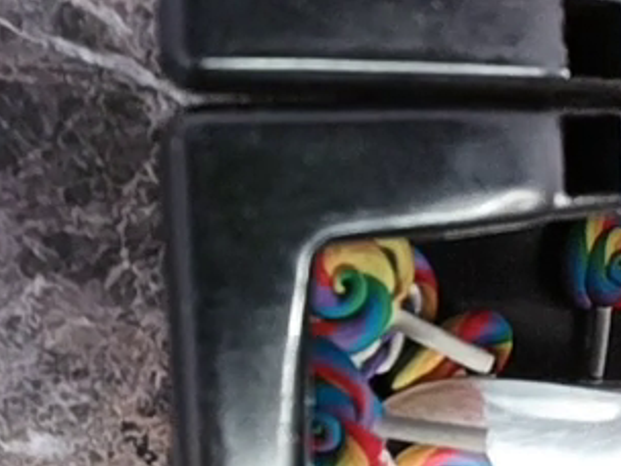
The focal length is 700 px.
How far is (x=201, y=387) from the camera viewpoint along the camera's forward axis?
5.0 centimetres

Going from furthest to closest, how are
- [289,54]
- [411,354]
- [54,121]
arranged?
[54,121]
[411,354]
[289,54]

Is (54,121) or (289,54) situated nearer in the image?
(289,54)

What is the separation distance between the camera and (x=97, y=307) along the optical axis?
148mm

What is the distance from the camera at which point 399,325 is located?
0.381ft

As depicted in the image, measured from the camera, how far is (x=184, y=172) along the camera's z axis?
47mm

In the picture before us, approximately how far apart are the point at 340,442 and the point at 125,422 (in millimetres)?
59

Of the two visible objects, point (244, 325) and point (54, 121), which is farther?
point (54, 121)

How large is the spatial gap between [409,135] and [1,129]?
0.119 meters

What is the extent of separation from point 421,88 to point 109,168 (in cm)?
10.9

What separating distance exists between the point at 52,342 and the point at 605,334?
0.411 feet

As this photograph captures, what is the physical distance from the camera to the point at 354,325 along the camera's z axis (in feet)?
0.369

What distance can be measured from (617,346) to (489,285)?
1.53 inches

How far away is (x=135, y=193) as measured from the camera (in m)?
0.147

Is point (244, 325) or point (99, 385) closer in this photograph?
point (244, 325)

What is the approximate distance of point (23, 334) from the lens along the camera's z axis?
0.145 metres

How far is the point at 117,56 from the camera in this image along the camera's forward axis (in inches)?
5.70

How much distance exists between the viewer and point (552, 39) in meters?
0.052

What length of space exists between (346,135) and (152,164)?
10.9 centimetres

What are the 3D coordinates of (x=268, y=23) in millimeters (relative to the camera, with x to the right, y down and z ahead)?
(-3, -14, 46)

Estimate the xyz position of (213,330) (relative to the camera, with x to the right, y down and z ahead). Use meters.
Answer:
(-0.007, 0.007, 0.049)

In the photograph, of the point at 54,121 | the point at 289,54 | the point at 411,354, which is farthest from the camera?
the point at 54,121

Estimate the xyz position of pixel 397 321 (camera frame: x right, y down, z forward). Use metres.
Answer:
(0.014, 0.015, 0.116)
